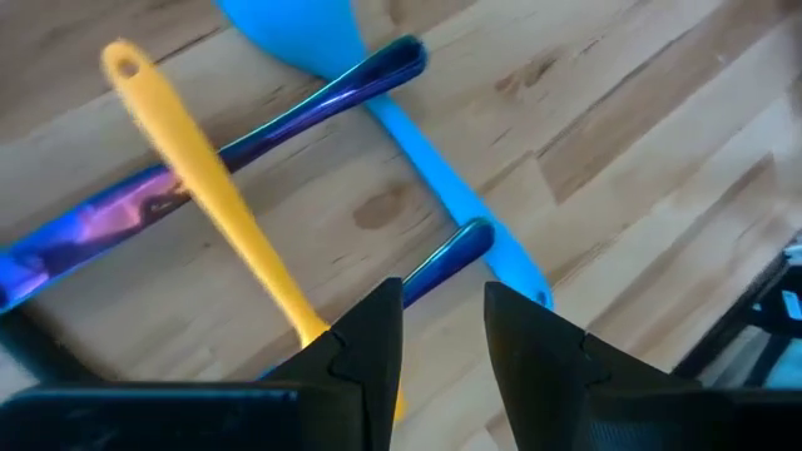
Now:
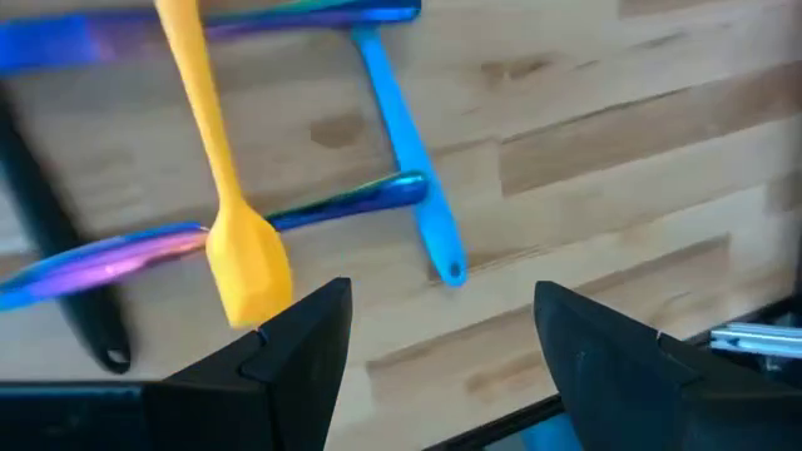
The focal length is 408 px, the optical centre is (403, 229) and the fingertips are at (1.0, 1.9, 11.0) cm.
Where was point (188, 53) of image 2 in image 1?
[213, 191]
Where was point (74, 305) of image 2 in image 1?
out of view
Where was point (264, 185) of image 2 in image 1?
[330, 291]
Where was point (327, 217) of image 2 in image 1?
[408, 299]
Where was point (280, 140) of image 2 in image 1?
[329, 240]
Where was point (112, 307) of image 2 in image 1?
out of view
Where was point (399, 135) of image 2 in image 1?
[443, 188]
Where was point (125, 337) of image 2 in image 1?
out of view
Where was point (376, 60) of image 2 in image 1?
[397, 123]
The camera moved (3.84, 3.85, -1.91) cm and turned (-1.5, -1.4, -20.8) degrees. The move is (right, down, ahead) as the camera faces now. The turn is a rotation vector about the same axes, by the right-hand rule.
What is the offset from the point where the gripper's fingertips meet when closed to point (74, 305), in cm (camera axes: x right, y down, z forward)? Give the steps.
In image 1: out of view, so can't triangulate
Depth ≈ 21.5 cm
Right of the camera ≈ -17.6 cm
Down from the camera ≈ 4.0 cm
Offset = (right, down, depth) − fingertips = (-17.6, 4.0, 21.5) − (1.0, 1.9, 11.0) = (-18.6, 2.1, 10.5) cm
If I closed now, would that point be between the fingertips? no
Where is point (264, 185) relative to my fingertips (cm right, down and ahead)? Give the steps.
In image 1: (330, 291)
Lens distortion: small
Without the rotation = (330, 291) rotated by (1.5, 1.4, 20.8) degrees = (325, 252)
Parallax in y = 252 − 185 = 67 px
Pixels from centre = 252 − 229 = 23 px
Depth = (focal length × move down − pixels from centre × move ahead) ÷ parallax = (408 × 3.85 − 23 × (-1.91)) ÷ 67 = (1570.8 − (-43.93)) ÷ 67 = 1614.73 ÷ 67 = 24.1 cm
Right of the camera = (x − centre x) × depth ÷ focal length = (264 − 403) × 24.1 ÷ 408 = -8.2 cm
Down from the camera = (y − centre y) × depth ÷ focal length = (185 − 229) × 24.1 ÷ 408 = -2.6 cm
Offset = (right, down, depth) − fingertips = (-8.2, -2.6, 24.1) − (1.0, 1.9, 11.0) = (-9.2, -4.5, 13.1) cm
If I closed now, would that point be between the fingertips? no
